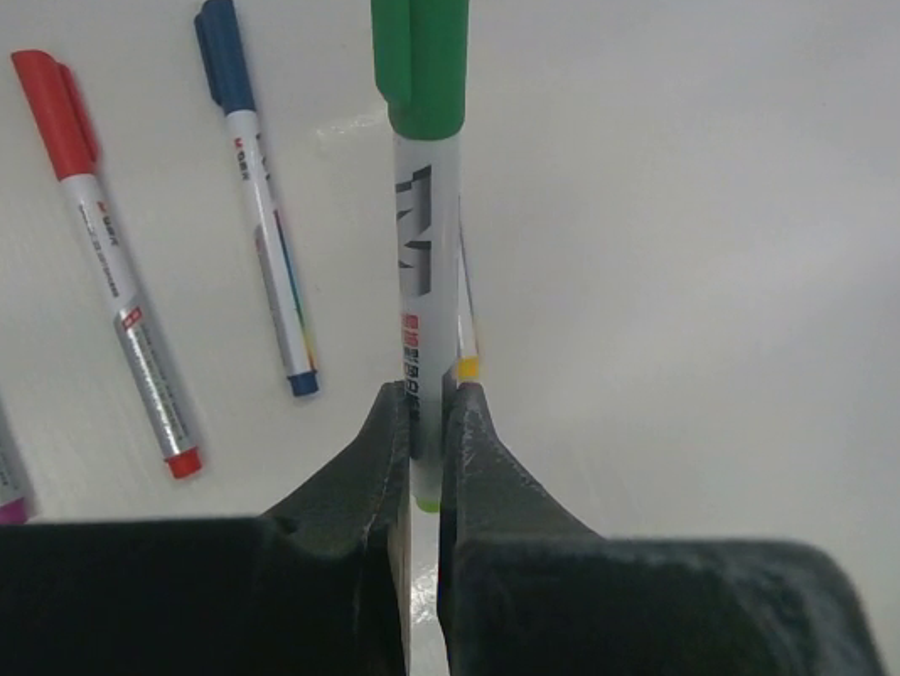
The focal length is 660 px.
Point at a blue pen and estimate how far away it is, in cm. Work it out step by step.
Position in the image: (216, 21)
Edges: (211, 0), (301, 394)
Size in the image = sqrt((301 - 211)^2 + (394 - 0)^2) = 404 px
True size: about 13.9 cm
Distance = focal length * true size / size in the image = 660 * 13.9 / 404 = 22.7 cm
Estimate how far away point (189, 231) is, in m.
0.220
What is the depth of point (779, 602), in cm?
3.2
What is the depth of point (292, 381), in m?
0.219
